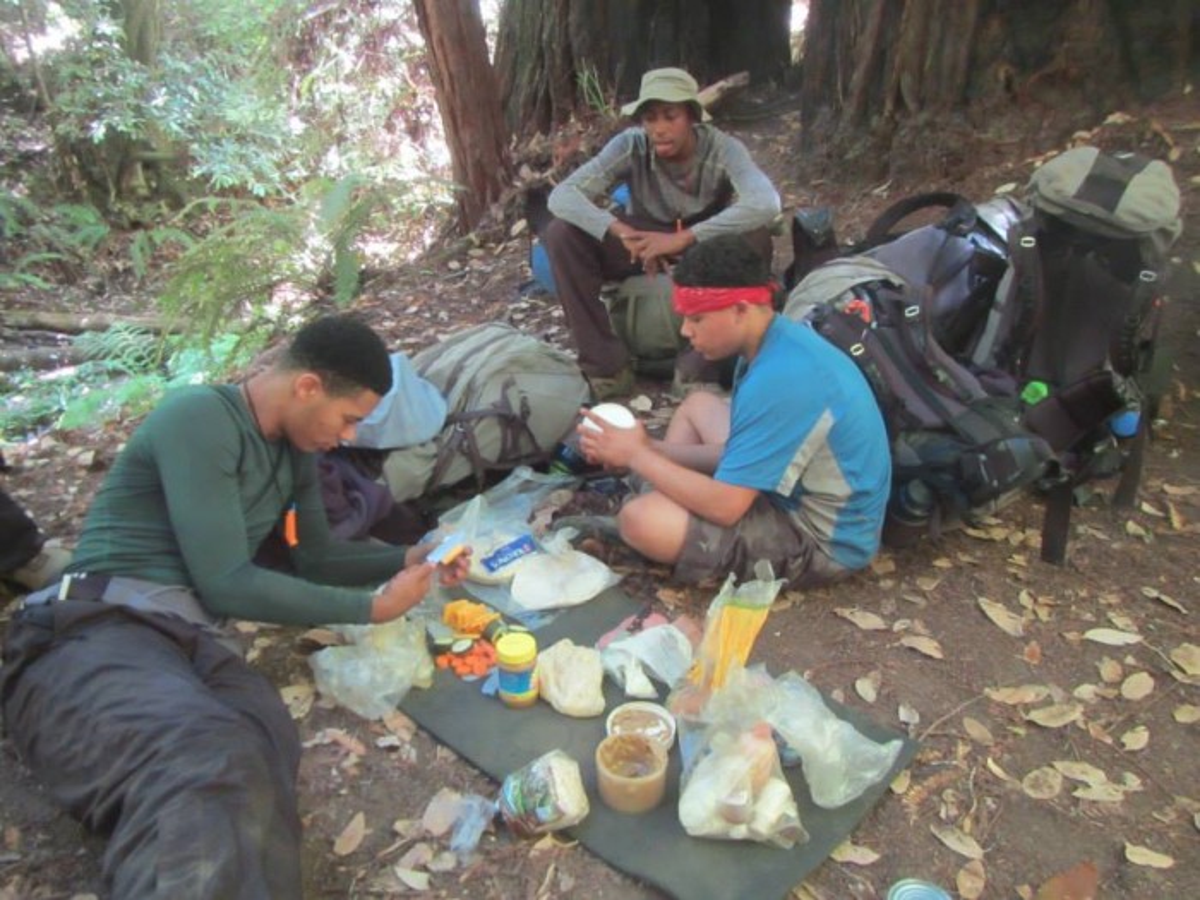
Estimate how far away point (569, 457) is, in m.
3.711
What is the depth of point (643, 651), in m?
2.625
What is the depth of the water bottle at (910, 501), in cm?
302.0
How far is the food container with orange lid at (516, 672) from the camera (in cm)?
247.9
